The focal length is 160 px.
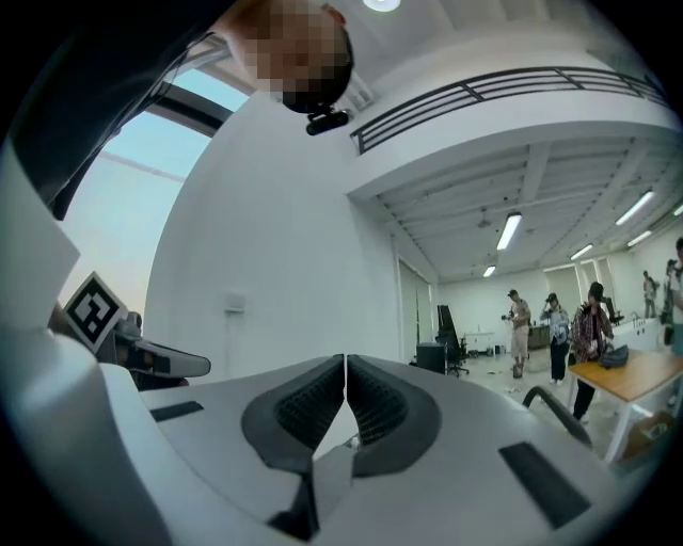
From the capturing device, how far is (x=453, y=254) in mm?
3474

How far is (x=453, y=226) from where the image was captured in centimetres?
237.1

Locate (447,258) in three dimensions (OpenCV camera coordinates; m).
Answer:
(2.608, -0.462, 3.766)

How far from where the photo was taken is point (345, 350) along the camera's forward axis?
1.15m

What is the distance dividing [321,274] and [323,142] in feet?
4.61

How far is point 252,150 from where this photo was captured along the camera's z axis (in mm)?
769

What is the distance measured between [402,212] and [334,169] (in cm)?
118.2

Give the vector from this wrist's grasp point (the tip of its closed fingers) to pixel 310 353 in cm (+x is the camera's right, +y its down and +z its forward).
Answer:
(-21.6, 41.3, 79.8)

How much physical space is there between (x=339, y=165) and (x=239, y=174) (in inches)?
45.74

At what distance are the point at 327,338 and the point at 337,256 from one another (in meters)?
0.62

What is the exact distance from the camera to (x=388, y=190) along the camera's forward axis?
5.764 ft

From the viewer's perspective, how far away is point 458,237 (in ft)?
8.86

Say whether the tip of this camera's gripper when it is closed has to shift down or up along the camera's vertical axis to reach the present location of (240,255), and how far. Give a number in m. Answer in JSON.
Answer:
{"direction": "up", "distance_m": 0.154}

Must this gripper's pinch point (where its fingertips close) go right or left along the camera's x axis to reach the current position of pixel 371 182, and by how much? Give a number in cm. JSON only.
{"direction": "right", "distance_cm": 23.8}

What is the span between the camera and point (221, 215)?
0.63 meters

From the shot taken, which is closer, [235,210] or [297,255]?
[235,210]

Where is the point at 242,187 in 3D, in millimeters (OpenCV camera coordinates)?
(-567, -487, 721)

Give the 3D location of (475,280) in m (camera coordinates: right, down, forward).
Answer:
(4.136, 0.148, 4.384)

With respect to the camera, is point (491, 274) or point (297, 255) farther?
point (491, 274)

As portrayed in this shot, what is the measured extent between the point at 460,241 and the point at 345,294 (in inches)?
116.13

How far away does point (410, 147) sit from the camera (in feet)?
3.66

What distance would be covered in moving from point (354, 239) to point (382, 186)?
58.2 cm

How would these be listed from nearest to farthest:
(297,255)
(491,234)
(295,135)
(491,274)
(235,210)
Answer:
(235,210) < (297,255) < (295,135) < (491,234) < (491,274)

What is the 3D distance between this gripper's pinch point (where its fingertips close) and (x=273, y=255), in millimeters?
841

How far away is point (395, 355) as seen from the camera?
6.071 feet

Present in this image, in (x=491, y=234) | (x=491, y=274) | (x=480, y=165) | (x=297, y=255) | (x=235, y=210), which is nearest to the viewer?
(x=235, y=210)
